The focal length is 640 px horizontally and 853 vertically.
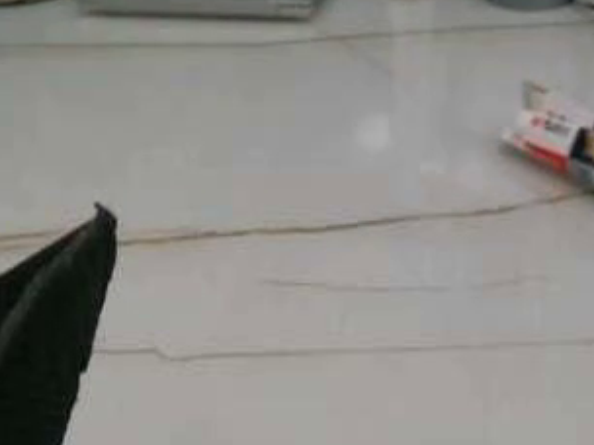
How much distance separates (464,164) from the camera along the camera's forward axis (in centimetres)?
46.4

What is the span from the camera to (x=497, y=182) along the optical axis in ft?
1.453

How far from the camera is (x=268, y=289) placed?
15.19 inches

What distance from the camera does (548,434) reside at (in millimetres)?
289

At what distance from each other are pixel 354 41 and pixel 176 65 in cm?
18.3

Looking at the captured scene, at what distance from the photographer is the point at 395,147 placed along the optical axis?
1.610 feet

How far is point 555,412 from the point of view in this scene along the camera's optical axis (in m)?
0.297

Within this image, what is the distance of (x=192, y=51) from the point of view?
680mm

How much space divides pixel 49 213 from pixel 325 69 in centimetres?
27.2

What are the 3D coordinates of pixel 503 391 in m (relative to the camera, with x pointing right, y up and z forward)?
(0.102, -0.062, 0.309)

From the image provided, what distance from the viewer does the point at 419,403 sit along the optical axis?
1.017 feet

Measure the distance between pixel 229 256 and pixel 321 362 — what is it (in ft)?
0.331

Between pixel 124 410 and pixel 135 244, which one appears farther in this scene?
pixel 135 244

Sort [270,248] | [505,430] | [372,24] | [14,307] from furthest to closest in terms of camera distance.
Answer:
[372,24] → [270,248] → [505,430] → [14,307]

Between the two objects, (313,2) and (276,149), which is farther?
(313,2)

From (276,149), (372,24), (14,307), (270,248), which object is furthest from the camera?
(372,24)

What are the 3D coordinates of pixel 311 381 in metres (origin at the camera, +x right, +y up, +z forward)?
(0.008, -0.061, 0.328)

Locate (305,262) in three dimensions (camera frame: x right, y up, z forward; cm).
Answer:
(0.6, -1.9, 40.1)

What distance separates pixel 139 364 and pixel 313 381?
9.8 cm

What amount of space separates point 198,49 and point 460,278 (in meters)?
0.406

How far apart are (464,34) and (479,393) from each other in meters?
0.403

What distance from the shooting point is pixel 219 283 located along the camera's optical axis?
0.393 meters

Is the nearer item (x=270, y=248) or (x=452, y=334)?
(x=452, y=334)
